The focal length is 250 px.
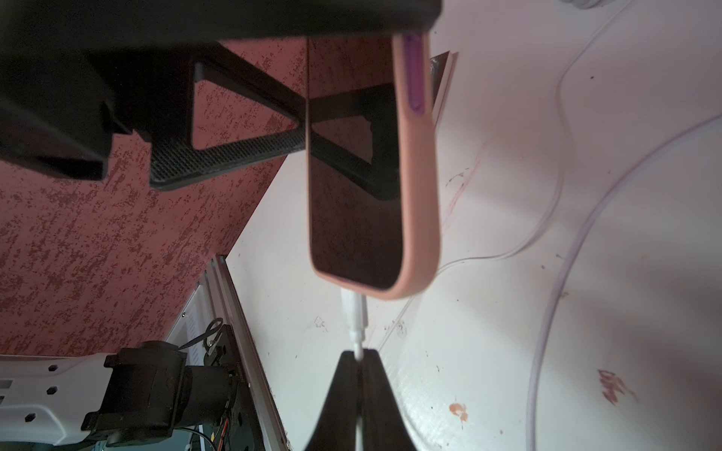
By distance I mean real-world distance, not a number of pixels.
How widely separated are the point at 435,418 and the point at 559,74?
29.9 centimetres

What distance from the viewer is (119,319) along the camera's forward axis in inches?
21.95

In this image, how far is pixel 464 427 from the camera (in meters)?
0.182

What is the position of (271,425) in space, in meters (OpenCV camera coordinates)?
(-0.099, 0.221, 0.295)

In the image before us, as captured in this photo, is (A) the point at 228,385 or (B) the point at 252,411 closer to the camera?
(B) the point at 252,411

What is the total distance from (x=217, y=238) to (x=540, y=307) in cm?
63.3

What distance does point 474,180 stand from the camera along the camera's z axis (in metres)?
0.248

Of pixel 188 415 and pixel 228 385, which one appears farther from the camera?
pixel 228 385

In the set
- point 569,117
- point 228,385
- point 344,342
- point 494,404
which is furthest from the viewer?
point 228,385

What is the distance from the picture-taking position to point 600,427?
14.3 cm

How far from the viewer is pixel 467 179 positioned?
9.99 inches

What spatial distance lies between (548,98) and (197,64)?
0.277 m

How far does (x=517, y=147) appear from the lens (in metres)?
0.233

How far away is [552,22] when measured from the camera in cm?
25.8

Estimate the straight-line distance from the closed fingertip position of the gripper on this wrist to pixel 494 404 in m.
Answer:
0.142

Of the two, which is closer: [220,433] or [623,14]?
[623,14]

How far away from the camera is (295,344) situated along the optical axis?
32.3cm

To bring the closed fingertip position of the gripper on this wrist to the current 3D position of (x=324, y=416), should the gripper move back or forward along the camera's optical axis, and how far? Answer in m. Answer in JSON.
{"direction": "back", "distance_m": 0.029}

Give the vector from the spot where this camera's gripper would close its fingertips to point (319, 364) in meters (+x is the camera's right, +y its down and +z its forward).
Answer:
(-0.042, 0.099, 0.190)

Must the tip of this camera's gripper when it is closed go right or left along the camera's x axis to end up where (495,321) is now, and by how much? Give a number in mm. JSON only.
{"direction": "right", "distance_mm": 106}

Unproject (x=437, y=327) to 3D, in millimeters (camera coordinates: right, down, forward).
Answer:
(70, 85, 219)

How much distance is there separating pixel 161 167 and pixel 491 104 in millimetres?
294

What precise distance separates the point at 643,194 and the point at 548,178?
0.177ft

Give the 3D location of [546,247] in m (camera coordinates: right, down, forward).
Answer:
(0.143, 0.018, 0.190)

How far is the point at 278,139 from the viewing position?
12.4 cm

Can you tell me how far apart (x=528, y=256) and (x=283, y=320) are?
30.2 cm

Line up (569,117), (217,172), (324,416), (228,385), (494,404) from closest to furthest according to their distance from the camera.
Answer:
(324,416), (217,172), (494,404), (569,117), (228,385)
